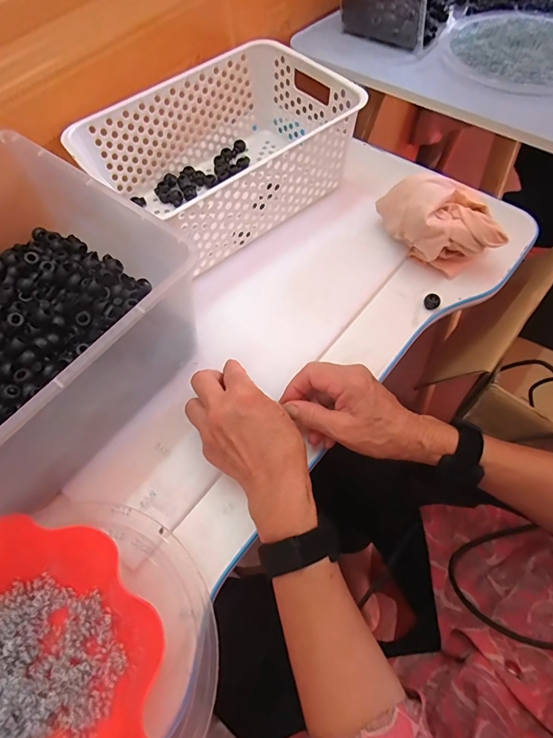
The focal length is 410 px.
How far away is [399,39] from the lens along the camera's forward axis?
616mm

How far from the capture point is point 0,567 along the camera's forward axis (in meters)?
0.327

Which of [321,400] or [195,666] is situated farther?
[321,400]

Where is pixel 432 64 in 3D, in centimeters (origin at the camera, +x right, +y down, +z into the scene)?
(22.5, -44.0, 58.6)

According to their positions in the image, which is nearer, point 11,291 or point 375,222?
point 11,291

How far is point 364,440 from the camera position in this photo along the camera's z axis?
1.141ft

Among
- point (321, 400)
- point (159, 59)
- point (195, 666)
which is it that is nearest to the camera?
point (195, 666)

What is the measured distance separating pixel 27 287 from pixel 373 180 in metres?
0.466

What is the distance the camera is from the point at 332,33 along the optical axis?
0.653 m

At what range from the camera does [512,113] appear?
552mm

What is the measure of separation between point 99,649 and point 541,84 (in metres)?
0.803

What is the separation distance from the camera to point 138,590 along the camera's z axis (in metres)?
0.353

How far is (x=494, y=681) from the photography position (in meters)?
0.314

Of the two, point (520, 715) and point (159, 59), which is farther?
point (159, 59)

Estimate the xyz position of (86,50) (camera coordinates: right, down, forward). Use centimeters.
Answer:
(-22.5, -37.8, 48.1)

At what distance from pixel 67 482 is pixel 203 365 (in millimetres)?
172

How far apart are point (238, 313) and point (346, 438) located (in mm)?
200

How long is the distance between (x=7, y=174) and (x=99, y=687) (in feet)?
1.720

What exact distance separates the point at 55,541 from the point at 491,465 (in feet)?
1.164

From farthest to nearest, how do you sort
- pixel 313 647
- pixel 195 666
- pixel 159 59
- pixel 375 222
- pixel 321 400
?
pixel 159 59
pixel 375 222
pixel 321 400
pixel 195 666
pixel 313 647

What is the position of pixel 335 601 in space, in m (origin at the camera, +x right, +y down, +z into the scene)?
(0.041, 0.164, 0.286)

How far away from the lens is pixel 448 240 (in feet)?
1.494

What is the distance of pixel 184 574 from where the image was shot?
34.0cm
